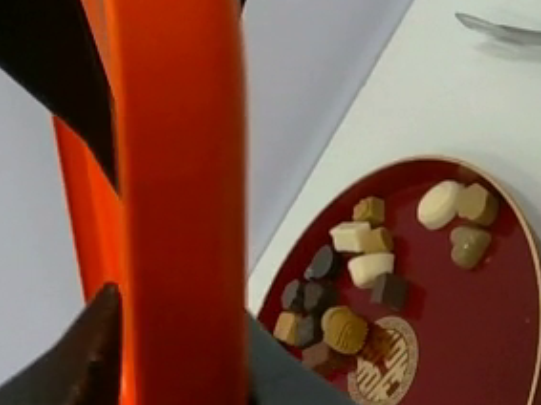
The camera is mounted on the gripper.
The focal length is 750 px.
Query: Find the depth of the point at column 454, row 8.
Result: 648 mm.
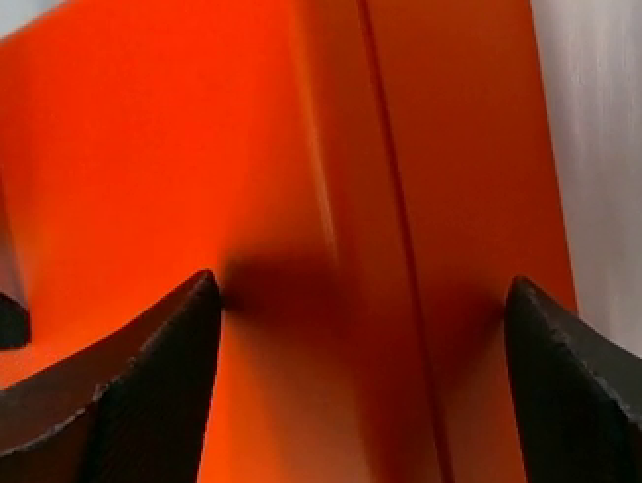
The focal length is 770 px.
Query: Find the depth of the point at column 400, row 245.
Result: 130 mm.
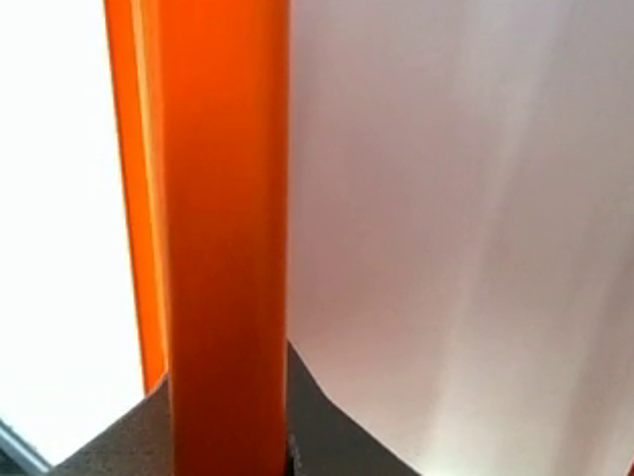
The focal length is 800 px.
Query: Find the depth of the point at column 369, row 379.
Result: 226 mm.
